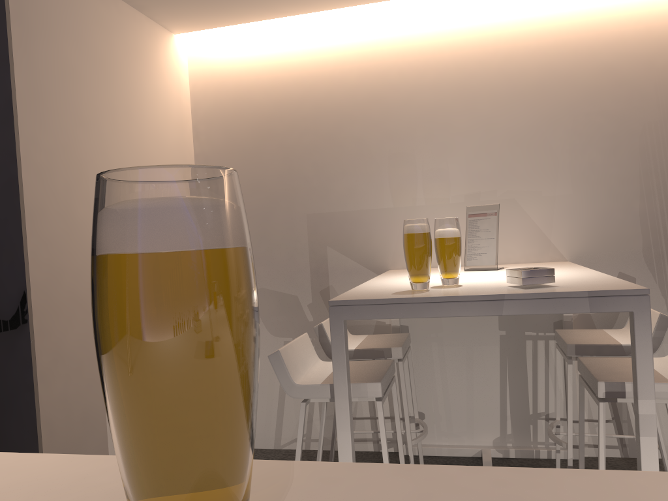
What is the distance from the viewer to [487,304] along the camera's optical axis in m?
1.85

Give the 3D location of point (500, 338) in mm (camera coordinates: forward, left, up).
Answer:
(3297, -946, -504)

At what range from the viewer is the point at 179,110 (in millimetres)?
3540

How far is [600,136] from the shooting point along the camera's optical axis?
10.3 ft

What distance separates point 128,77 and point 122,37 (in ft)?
0.67

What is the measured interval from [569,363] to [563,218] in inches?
35.7

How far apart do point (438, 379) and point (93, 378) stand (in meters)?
1.87

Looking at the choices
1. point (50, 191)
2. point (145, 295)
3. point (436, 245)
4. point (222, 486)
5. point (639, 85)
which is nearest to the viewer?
point (145, 295)

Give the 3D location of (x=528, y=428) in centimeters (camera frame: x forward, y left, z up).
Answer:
(328, -110, -101)

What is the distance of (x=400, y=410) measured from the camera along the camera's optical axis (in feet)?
11.1

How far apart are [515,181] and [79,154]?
226cm

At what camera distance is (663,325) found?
2551 mm

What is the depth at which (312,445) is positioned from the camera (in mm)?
3577

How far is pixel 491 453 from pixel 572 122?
190 cm

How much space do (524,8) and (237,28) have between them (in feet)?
5.58

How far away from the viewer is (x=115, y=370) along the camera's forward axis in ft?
1.12

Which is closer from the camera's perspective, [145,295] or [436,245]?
[145,295]

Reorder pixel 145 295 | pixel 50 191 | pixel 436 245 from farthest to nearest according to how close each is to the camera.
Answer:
pixel 50 191, pixel 436 245, pixel 145 295

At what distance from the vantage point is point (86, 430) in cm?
254

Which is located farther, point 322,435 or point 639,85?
point 639,85

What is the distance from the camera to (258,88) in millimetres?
3575

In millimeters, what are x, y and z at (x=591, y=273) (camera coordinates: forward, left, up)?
(2386, -1061, -93)

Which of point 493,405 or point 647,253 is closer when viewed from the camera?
point 647,253
